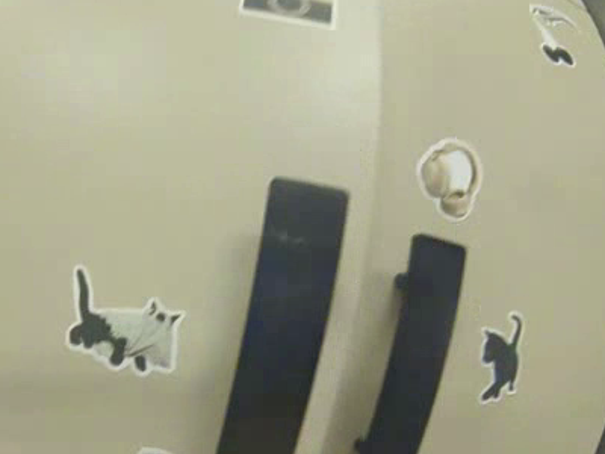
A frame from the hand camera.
The spot at pixel [79, 401] — depth (mm)? Return JSON.

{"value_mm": 184}

Depth comparison between the spot at pixel [115, 245] and the spot at pixel [519, 377]: which is farther? Return JSON.

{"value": "spot at pixel [519, 377]"}

Work out how far the spot at pixel [129, 168] is from the camera's viewpoint. In mm, please. Return JSON.

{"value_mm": 205}

